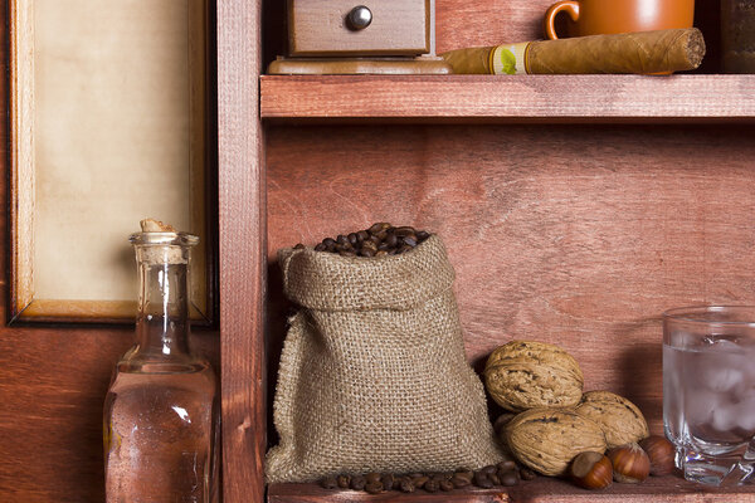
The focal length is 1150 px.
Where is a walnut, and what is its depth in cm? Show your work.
Position in the image: (532, 376)
Endpoints: (485, 371), (583, 381)
Size in pixels = √((583 - 485)² + (381 - 371)²) = 99 px
Real size ≈ 4.3 cm
Distance from the camera = focal length · real size / size in pixels = 1150 · 4.3 / 99 = 49.9 cm
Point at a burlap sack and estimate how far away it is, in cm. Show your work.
Position in the image: (376, 370)
Endpoints: (359, 259), (391, 470)
Size in pixels = √((391 - 359)² + (470 - 259)²) = 213 px
Real size ≈ 8.9 cm
Distance from the camera = focal length · real size / size in pixels = 1150 · 8.9 / 213 = 48.1 cm
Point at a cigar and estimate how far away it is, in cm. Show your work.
Position in the image: (587, 55)
Endpoints: (446, 60), (702, 48)
Size in pixels = √((702 - 446)² + (60 - 48)²) = 256 px
Real size ≈ 10.4 cm
Distance from the camera = focal length · real size / size in pixels = 1150 · 10.4 / 256 = 46.7 cm
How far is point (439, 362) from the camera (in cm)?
48.5
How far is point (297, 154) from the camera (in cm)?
54.9
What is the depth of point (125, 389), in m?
0.48
